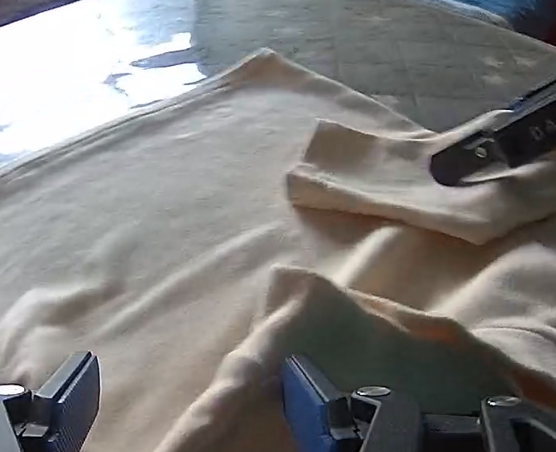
Where along the depth axis is the surface at (353,139), counting from the camera? (Unit: cm)
Answer: 33 cm
Estimate how far from the lens the surface at (260,45) is. (Unit: cm)
Answer: 50 cm
When you look at this picture and think about how far things are from the camera, which would you say is nearer, the surface at (440,376) or the surface at (213,280)?
Answer: the surface at (440,376)
Which sits in front relative to the camera, the surface at (451,27) or the surface at (466,147)?
Answer: the surface at (466,147)
